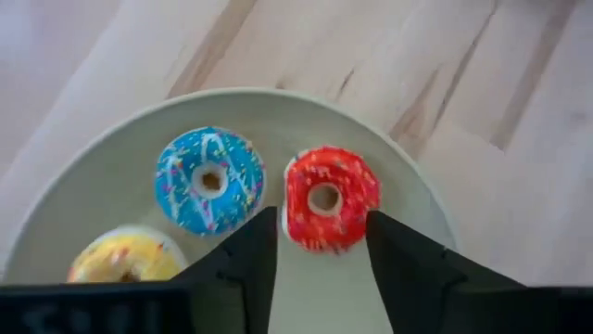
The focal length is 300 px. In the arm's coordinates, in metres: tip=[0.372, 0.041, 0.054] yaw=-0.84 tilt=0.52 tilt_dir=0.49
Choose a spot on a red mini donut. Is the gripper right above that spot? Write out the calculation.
Red mini donut: at (330, 197)
Going straight down, the gripper lands at: (312, 221)
Offset right in the picture: about 0.010 m
Offset up in the picture: about 0.011 m
Picture right, in the arm's axes = (cos(yaw), sin(yaw)) = (cos(-0.84), sin(-0.84)) = (0.667, -0.745)
Picture up, in the arm's axes = (-sin(yaw), cos(yaw)) = (0.745, 0.667)
Move = offset right * picture right + offset up * picture up = 0.010 * (0.667, -0.745) + 0.011 * (0.745, 0.667) = (0.015, 0.000) m
New position = tip + move = (0.372, 0.041) + (0.015, 0.000) = (0.387, 0.041) m
Distance to move = sqrt(0.015^2 + 0.000^2) = 0.015 m
Lined up (within 0.02 m)? 0.015 < 0.02, so yes
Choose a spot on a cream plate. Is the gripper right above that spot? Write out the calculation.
Cream plate: at (306, 116)
Going straight down, the gripper lands at: (312, 221)
Offset right in the picture: about -0.002 m
Offset up in the picture: about 0.052 m
Picture right, in the arm's axes = (cos(yaw), sin(yaw)) = (cos(-0.84), sin(-0.84)) = (0.667, -0.745)
Picture up, in the arm's axes = (-sin(yaw), cos(yaw)) = (0.745, 0.667)
Move = offset right * picture right + offset up * picture up = -0.002 * (0.667, -0.745) + 0.052 * (0.745, 0.667) = (0.037, 0.036) m
New position = tip + move = (0.372, 0.041) + (0.037, 0.036) = (0.409, 0.077) m
Distance to move = sqrt(0.037^2 + 0.036^2) = 0.052 m
Lined up (within 0.02 m)? 0.052 >= 0.02, so no
